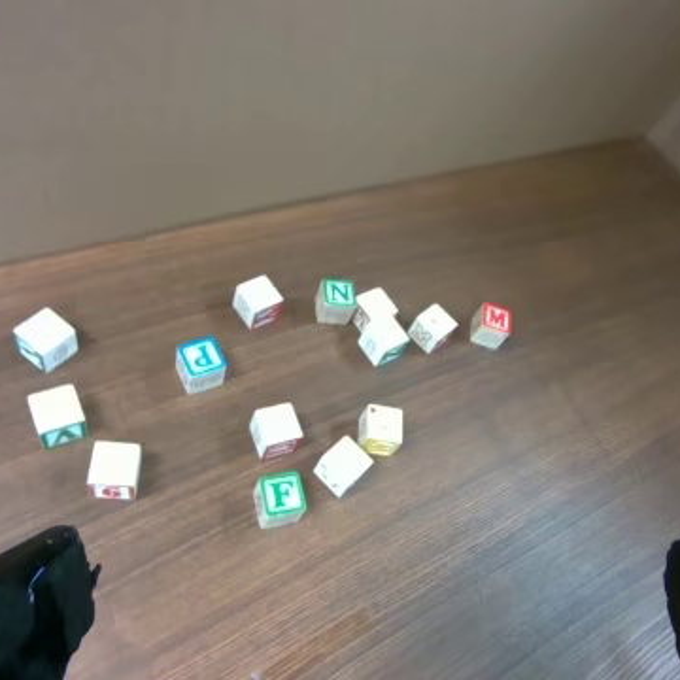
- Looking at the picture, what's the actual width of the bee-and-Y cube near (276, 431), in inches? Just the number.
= 1.4
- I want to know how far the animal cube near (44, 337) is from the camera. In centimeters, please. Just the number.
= 44.5
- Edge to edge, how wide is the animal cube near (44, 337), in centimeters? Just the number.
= 3.7
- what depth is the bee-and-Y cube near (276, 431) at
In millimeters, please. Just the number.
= 463
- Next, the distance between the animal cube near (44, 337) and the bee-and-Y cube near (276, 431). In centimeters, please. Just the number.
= 18.2
